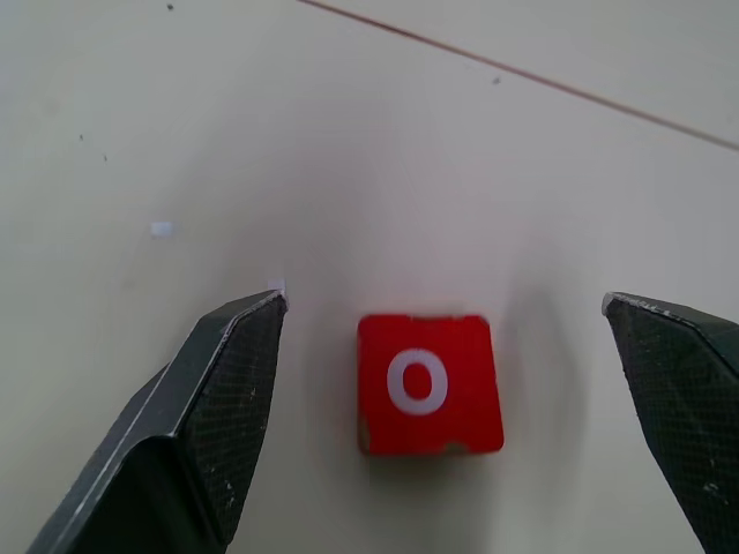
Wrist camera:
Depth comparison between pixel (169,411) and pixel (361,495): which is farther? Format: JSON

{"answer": "pixel (361,495)"}

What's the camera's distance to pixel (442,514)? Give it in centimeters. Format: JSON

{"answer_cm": 9.8}

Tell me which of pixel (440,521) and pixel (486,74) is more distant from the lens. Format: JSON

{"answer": "pixel (486,74)"}

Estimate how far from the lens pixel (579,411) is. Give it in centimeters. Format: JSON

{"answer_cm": 10.9}

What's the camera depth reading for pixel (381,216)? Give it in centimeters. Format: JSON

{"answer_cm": 12.6}

